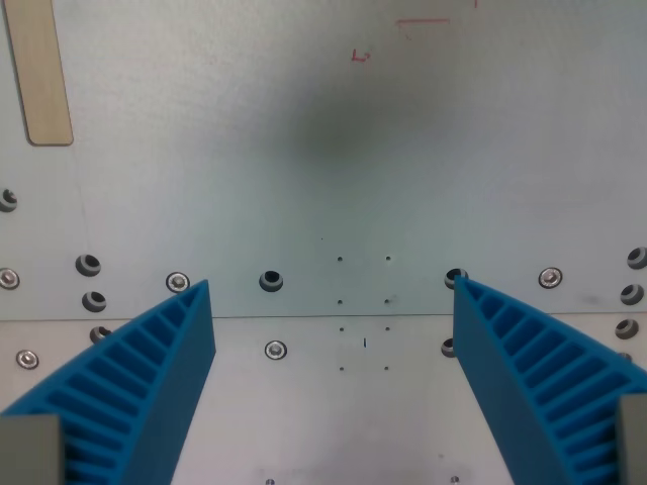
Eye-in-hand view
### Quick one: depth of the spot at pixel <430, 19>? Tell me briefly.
Around 40.6 cm.

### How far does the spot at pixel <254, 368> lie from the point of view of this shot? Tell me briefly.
It's about 52.1 cm away.

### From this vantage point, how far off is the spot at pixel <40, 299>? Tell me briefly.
About 48.9 cm from the camera.

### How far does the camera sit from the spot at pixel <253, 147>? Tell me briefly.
It's about 44.0 cm away.

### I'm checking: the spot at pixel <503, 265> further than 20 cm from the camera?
Yes.

